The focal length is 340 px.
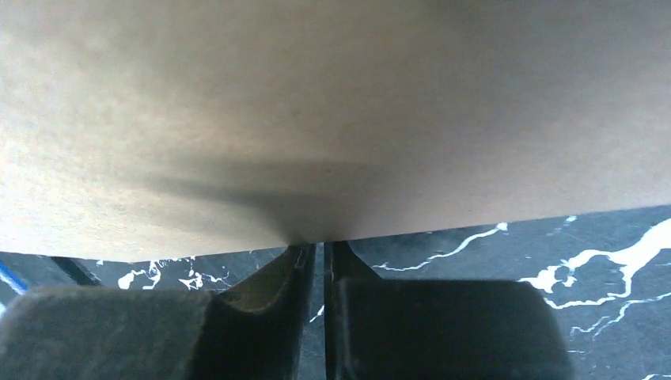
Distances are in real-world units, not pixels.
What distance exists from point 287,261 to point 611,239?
114mm

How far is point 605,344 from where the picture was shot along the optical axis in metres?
0.139

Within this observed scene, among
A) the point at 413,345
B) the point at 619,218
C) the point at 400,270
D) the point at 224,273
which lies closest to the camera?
the point at 413,345

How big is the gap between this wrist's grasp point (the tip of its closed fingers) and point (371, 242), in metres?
0.025

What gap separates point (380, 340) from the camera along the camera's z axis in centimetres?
3.2

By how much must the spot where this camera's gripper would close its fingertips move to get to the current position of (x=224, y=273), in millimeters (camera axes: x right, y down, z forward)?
(-57, 29, 49)

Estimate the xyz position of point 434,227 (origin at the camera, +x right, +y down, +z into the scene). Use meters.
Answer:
(0.036, 0.013, 0.126)

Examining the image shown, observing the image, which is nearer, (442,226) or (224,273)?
(442,226)

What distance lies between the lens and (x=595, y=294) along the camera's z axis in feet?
0.431

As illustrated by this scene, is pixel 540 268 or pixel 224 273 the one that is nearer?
pixel 540 268

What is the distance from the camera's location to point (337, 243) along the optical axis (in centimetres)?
11.9

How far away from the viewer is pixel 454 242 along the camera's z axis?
142 mm

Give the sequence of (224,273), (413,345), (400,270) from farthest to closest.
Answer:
1. (224,273)
2. (400,270)
3. (413,345)

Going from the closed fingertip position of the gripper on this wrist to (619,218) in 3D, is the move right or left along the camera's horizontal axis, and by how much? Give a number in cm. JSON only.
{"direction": "right", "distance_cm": 10.5}

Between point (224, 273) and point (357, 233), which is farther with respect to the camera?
point (224, 273)

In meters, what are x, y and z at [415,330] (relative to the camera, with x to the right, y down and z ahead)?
(0.007, 0.012, 0.031)

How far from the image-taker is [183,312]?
0.112 ft

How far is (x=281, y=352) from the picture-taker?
0.073m

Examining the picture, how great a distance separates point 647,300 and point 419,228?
0.291 ft

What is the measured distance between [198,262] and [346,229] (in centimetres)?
11.6

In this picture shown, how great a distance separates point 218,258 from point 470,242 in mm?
134

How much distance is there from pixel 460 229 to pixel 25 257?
0.330 m

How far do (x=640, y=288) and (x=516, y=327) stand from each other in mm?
136

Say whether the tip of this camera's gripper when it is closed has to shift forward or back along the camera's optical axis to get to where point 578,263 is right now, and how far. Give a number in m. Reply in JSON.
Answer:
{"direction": "back", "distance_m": 0.021}

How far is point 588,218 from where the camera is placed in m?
0.120

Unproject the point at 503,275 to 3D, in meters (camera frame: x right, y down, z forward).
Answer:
(0.069, 0.034, 0.141)

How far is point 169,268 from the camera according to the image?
214 mm
